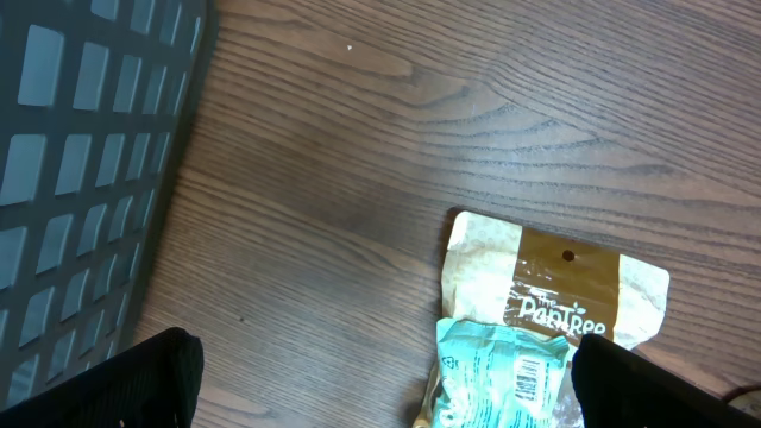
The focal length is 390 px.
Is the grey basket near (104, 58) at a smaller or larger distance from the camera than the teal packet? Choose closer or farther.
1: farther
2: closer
2
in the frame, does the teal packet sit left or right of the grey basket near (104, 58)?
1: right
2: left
1
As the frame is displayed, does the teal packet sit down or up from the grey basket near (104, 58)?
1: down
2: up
1
